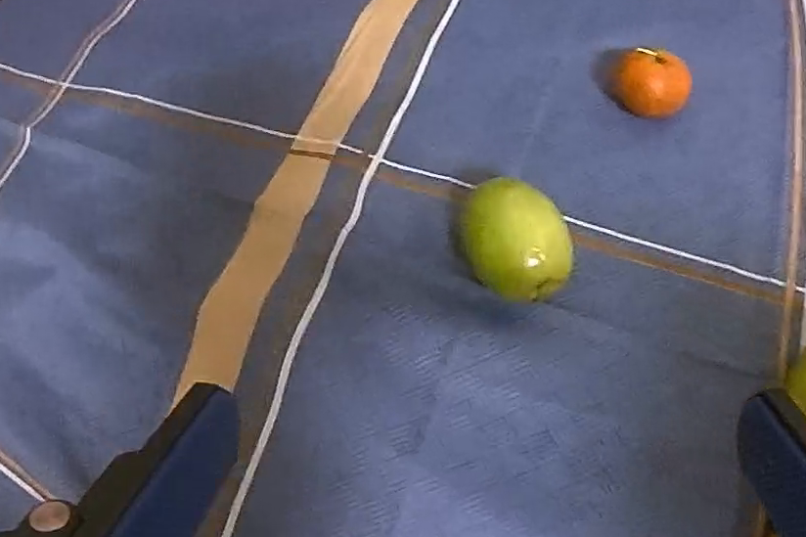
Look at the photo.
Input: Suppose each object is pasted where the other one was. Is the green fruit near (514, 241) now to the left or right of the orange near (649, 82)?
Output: right
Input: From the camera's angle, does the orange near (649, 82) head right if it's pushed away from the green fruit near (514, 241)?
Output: yes
